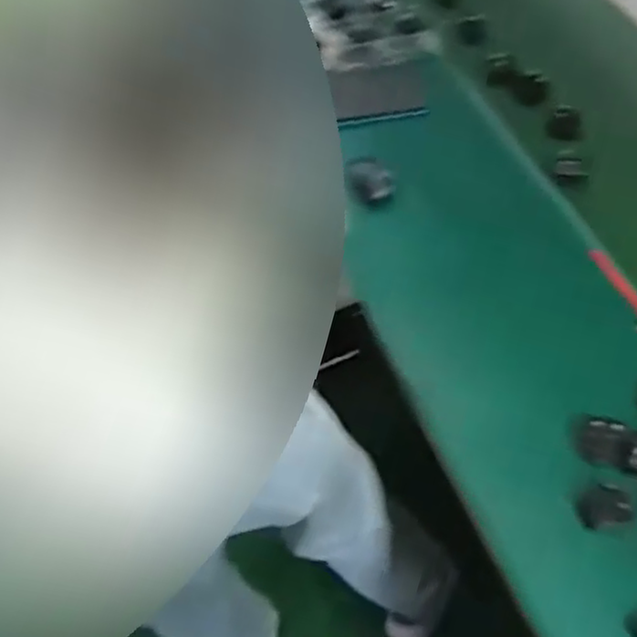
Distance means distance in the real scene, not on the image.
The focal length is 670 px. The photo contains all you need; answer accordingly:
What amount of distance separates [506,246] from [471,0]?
2.321ft

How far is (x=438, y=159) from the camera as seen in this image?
1053mm

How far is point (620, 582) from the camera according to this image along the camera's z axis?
2.630 feet

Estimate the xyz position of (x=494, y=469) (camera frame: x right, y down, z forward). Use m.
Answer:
(0.240, 0.205, 0.890)

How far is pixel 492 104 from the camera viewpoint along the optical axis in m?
1.080

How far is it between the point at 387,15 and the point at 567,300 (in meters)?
0.634

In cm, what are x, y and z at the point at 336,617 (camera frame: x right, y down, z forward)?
(4.4, 63.6, 144.5)

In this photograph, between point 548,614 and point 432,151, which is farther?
point 432,151

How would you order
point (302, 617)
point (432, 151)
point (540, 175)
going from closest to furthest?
point (540, 175) < point (432, 151) < point (302, 617)

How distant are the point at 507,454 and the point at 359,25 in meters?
0.802

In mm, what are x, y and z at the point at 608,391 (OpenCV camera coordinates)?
(387, 97, 854)

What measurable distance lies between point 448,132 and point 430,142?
3.4 centimetres

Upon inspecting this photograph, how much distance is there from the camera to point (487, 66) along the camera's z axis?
112.7cm

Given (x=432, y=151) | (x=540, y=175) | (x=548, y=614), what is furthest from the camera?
(x=432, y=151)

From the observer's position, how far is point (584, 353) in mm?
872

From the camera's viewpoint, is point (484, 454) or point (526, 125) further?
point (526, 125)

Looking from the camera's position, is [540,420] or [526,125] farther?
[526,125]

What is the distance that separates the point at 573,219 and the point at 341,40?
1.852 feet

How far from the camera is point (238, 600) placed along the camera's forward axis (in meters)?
1.315

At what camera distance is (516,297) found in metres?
0.912

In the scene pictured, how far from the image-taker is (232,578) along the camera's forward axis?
1296mm

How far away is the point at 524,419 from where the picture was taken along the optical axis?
2.910 ft

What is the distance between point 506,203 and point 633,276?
0.619 metres
